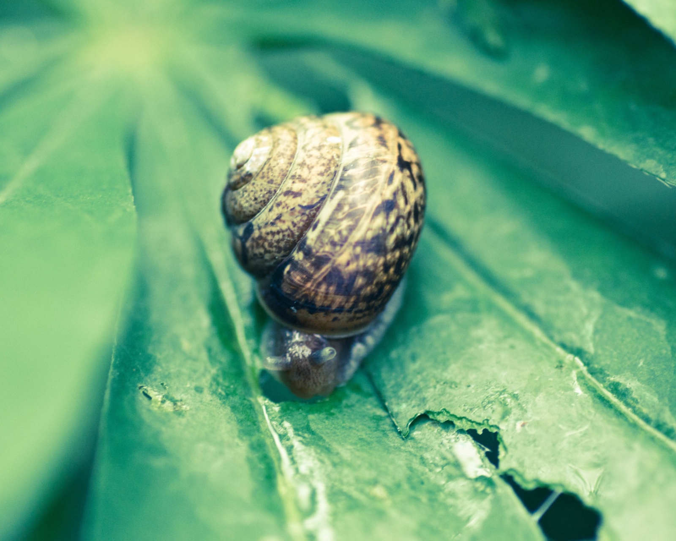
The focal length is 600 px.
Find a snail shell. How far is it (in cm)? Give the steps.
Pixel: (325, 218)
Edge pixels: (311, 348), (331, 115)
Span in the image = sqrt((331 - 311)^2 + (348 - 115)^2) = 234 px
Physical span ≈ 2.2 cm
Depth = focal length * physical span / span in the image = 600 * 2.2 / 234 = 5.6 cm
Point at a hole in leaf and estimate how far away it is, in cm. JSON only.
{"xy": [558, 512], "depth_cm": 4.8}
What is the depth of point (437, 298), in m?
0.059
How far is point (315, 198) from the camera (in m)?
0.056
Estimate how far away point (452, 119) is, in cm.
7.1
